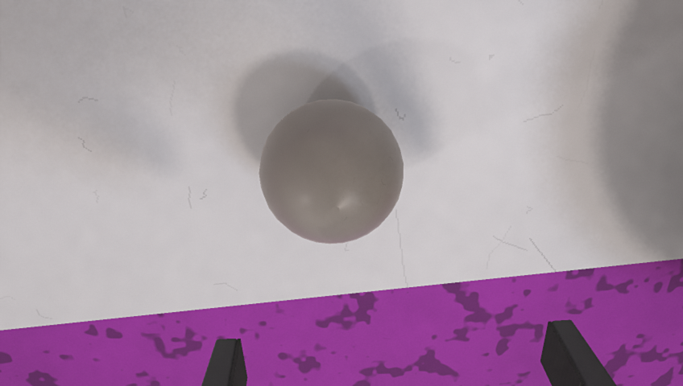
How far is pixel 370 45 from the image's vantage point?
15.2 centimetres

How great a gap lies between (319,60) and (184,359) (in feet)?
0.429

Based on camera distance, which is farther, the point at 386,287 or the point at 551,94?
the point at 386,287

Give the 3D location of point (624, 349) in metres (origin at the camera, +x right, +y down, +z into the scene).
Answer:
(0.118, 0.066, 0.225)

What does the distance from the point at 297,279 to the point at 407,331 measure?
0.051 m

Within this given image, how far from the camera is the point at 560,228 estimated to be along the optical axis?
18.9 centimetres

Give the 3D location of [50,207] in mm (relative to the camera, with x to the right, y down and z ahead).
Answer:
(-93, 5, 172)

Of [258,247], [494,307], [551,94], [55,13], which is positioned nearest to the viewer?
[55,13]

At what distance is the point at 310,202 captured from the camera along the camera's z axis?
132 millimetres

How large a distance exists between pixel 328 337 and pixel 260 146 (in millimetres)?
86

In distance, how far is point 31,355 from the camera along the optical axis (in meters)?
0.206

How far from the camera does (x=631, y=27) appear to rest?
0.155 m

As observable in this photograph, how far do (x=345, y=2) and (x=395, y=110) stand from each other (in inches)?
1.38

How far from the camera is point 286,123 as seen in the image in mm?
139

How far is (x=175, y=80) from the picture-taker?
15.4 centimetres

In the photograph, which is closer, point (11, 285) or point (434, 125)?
point (434, 125)

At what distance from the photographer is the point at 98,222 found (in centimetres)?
17.6
